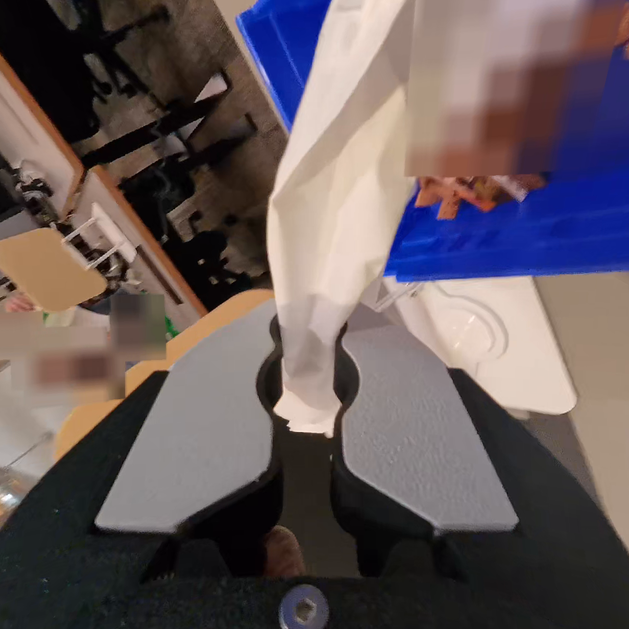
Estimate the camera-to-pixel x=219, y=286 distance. It's roughly 2.254 metres from the lens.
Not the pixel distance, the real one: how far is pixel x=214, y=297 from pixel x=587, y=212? About 1.561 metres apart.
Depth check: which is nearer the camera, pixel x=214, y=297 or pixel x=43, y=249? Should be pixel x=43, y=249.
